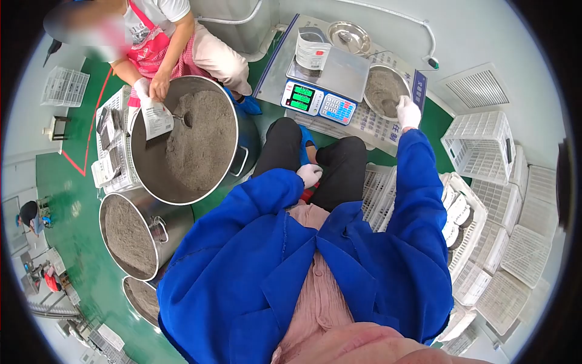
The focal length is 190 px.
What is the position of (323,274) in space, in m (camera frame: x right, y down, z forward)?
(0.052, 0.130, 0.245)

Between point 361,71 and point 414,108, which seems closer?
point 414,108

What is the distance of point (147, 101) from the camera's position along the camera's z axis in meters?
0.453

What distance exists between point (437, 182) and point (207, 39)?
0.931 m

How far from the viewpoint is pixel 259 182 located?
48.1 cm

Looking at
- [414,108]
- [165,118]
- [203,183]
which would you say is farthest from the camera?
[203,183]

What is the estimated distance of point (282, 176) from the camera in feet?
1.721

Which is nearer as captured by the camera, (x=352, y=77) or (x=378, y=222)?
(x=352, y=77)

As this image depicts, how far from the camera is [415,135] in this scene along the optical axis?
406 millimetres

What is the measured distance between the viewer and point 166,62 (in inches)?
17.54

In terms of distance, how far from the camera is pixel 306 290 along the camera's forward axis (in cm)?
21.3

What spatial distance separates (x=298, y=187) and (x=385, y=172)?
1.944 ft

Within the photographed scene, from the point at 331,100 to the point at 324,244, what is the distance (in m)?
0.573

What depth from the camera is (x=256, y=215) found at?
405mm

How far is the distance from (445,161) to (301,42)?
5.090 ft

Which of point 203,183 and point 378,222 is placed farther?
point 203,183

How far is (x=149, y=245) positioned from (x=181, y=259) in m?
0.731

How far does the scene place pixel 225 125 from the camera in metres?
0.822

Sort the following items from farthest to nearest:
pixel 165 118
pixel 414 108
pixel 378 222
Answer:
1. pixel 378 222
2. pixel 165 118
3. pixel 414 108

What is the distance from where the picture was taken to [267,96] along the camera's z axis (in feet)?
2.355

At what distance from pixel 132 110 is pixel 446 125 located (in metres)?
2.136

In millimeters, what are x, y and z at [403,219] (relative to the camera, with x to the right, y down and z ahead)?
(252, 75, 342)

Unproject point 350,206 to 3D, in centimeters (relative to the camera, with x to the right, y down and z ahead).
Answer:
(20.1, 6.8, 56.6)
